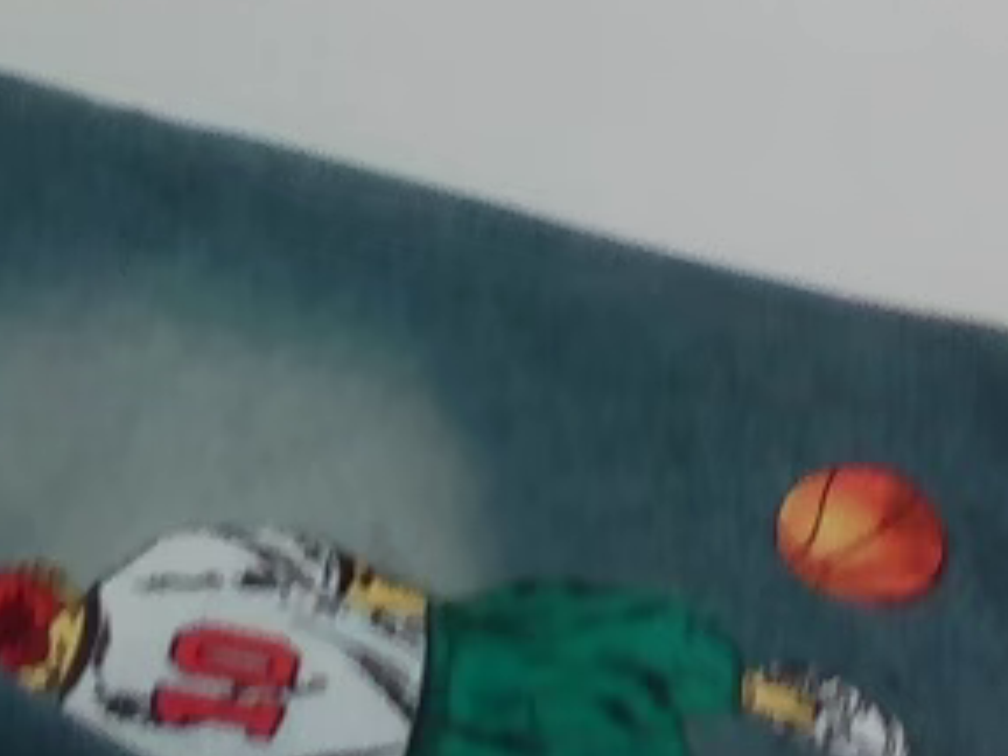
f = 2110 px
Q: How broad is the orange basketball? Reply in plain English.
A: 0.026m wide.
